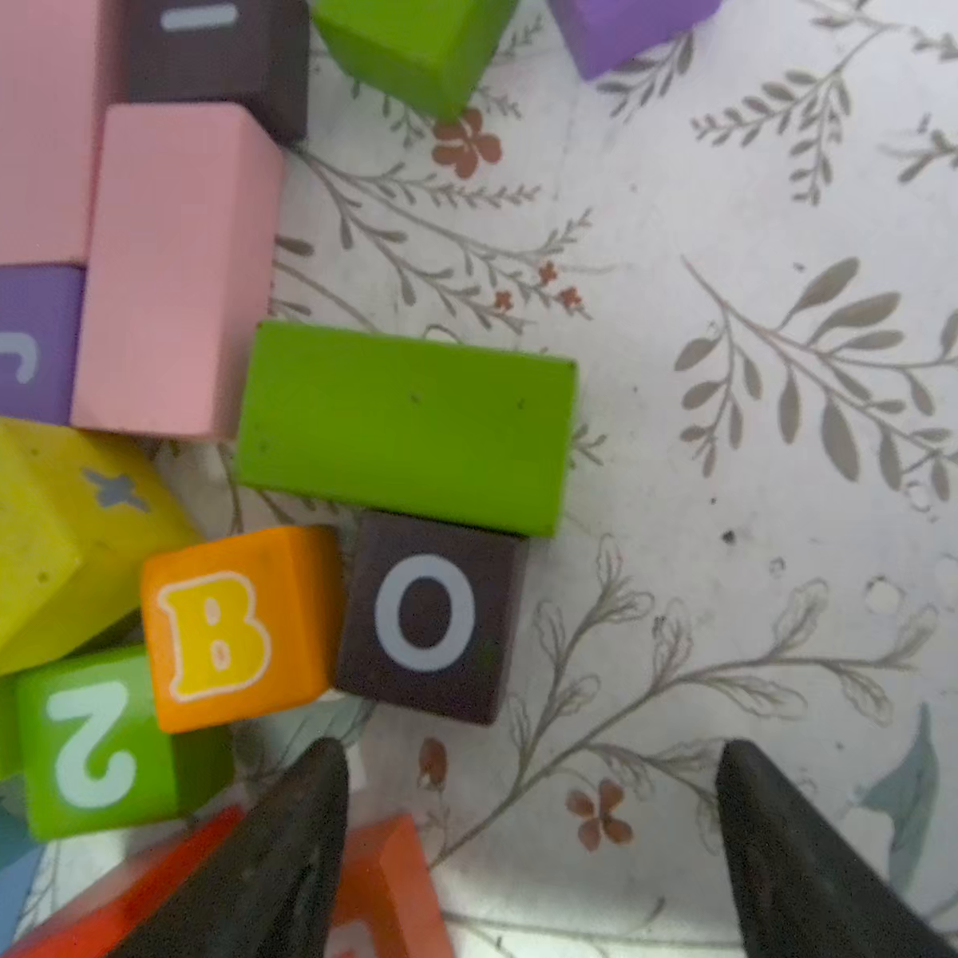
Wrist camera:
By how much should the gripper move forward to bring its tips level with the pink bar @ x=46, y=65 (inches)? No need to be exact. 3
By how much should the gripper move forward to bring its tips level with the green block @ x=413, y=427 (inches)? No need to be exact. 1
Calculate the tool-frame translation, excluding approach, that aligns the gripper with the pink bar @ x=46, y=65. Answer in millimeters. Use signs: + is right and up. [-99, 108]
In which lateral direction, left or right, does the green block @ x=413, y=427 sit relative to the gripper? left
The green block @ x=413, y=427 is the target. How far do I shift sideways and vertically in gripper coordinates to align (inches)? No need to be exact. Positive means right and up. [-1, 2]
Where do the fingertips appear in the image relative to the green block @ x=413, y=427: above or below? below
